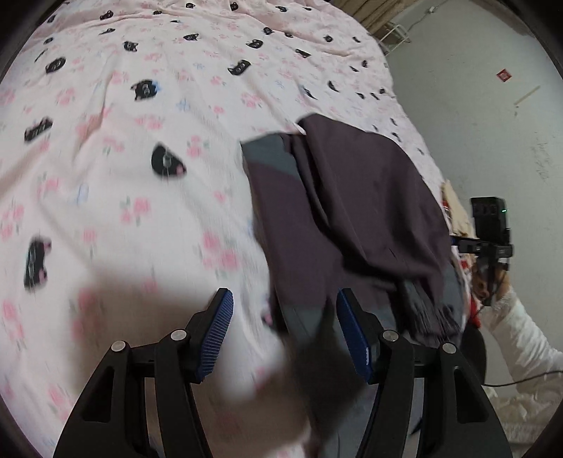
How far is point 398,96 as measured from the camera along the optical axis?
4.301 ft

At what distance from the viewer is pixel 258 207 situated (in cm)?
14.5

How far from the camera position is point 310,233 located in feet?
0.469

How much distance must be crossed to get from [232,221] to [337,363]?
111mm

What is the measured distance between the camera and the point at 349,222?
14.8 cm

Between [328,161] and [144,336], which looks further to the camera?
[328,161]

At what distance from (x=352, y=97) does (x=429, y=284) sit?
0.405 meters

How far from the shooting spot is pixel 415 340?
0.150 metres

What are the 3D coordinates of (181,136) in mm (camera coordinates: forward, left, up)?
(147, 81, 82)

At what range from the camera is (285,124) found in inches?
8.58

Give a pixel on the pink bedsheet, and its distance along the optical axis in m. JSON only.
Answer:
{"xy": [141, 148], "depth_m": 0.121}

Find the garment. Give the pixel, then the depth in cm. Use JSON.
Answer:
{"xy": [355, 218], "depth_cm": 15.3}

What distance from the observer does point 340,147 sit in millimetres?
173

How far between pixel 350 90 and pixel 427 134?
127.7cm

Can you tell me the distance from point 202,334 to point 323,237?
102mm

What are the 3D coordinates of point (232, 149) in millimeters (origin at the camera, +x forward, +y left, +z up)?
(168, 41, 75)

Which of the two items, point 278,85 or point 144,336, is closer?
point 144,336

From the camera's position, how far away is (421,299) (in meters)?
0.161

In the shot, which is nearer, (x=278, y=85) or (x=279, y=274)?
(x=279, y=274)
